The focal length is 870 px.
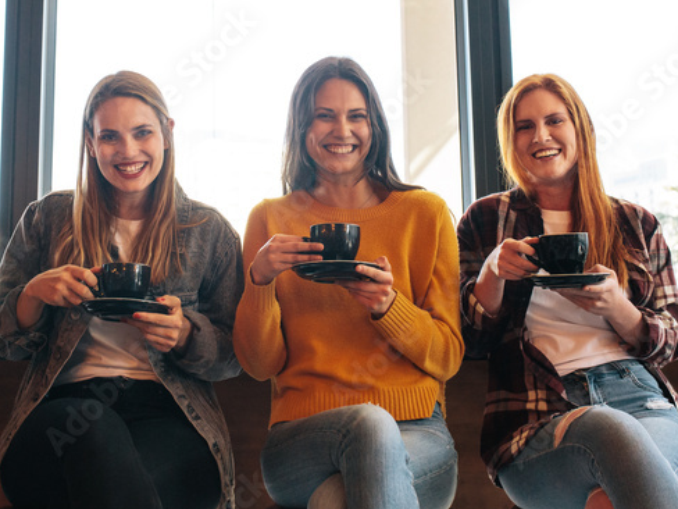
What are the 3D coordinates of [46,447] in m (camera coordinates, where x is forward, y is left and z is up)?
(1.43, 0.49, -0.32)

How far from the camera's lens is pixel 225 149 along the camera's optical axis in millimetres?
2621

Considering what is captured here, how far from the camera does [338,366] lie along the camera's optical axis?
1666mm

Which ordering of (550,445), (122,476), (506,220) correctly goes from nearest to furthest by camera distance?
(122,476)
(550,445)
(506,220)

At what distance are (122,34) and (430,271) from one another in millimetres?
1394

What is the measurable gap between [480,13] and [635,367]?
47.7 inches

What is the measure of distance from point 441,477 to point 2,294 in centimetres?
92

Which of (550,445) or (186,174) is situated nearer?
(550,445)

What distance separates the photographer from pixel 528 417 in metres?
1.69

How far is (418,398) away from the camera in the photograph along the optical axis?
1.66 m

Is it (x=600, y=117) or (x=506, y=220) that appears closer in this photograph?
(x=506, y=220)

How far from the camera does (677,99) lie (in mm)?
2686

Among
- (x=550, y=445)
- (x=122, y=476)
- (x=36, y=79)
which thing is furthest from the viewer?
(x=36, y=79)

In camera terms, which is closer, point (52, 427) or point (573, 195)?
point (52, 427)

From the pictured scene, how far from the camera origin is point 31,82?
2350mm

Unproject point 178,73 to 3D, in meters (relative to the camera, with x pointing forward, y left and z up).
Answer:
(2.64, 0.49, 0.56)

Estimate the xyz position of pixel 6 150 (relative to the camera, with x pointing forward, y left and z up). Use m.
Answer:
(2.32, 0.91, 0.28)

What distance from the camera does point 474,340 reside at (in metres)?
1.81

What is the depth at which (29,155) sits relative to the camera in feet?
7.61

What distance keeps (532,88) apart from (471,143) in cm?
56

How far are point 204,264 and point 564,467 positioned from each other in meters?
0.78

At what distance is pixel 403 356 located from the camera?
5.53ft

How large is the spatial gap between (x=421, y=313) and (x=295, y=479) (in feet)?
1.25
